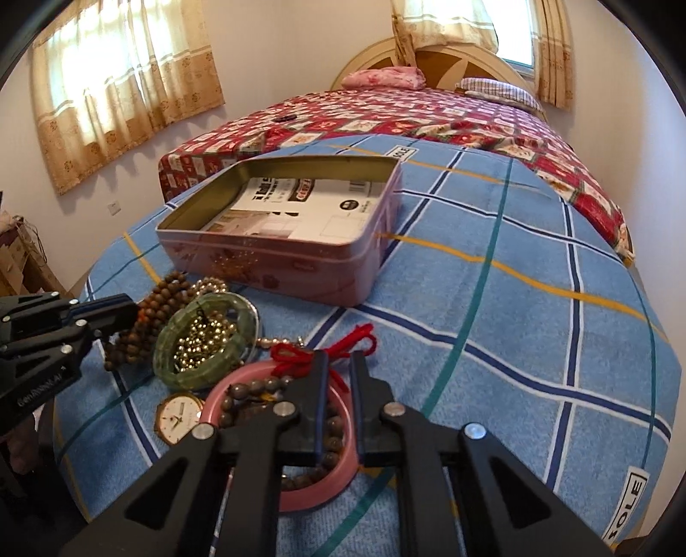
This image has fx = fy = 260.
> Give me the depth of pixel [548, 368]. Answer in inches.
Its depth is about 4.3in.
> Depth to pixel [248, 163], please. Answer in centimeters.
Looks like 28.3cm.
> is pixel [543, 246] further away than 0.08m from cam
Yes.
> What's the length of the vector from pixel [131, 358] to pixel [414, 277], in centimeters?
Roughly 20.6cm.
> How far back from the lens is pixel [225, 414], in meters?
Roughly 0.108m.
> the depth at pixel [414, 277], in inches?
It's 6.9in away.
